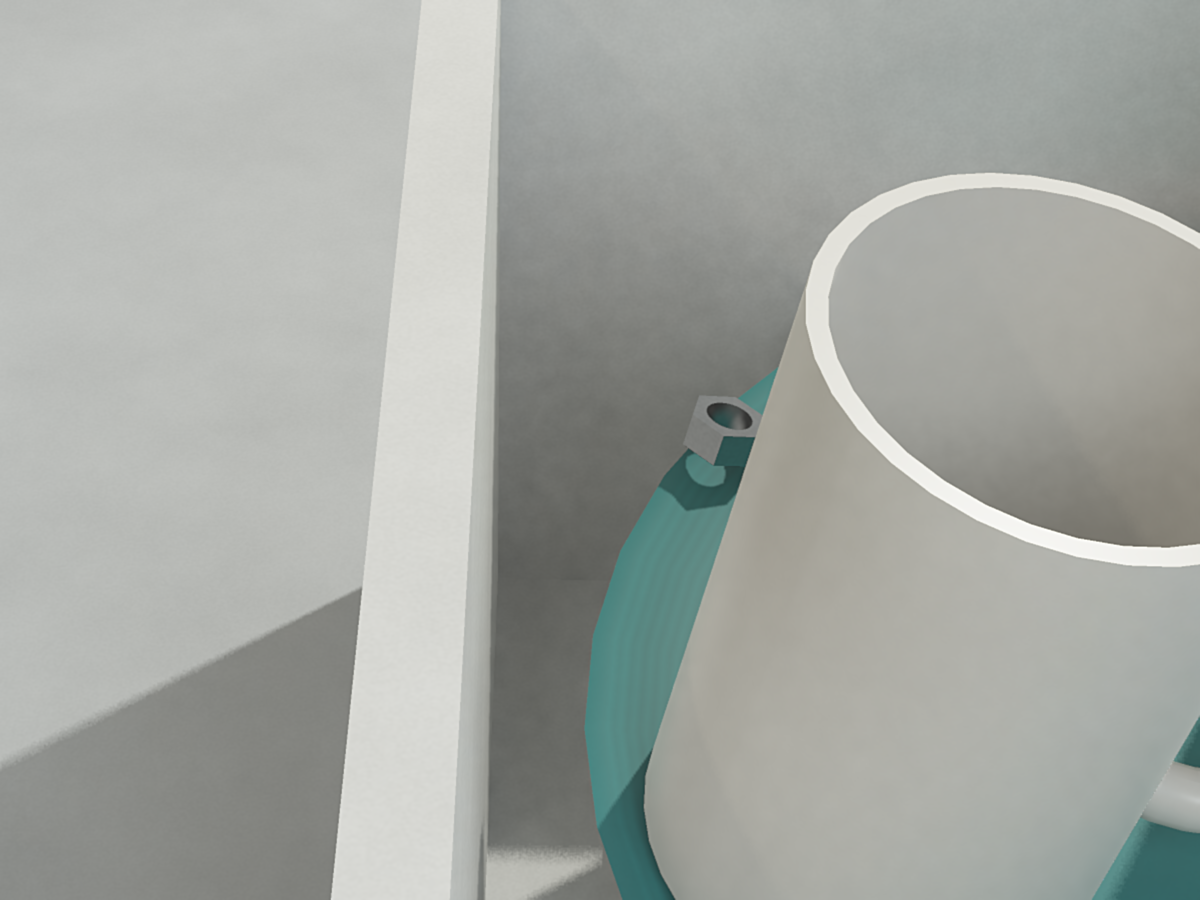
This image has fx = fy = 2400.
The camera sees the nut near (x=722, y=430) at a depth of 431 millimetres.
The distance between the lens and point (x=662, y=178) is 484 millimetres.
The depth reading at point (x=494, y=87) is 416 millimetres.
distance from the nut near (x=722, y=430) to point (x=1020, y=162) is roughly 97 millimetres
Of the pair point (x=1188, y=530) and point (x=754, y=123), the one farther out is point (x=754, y=123).
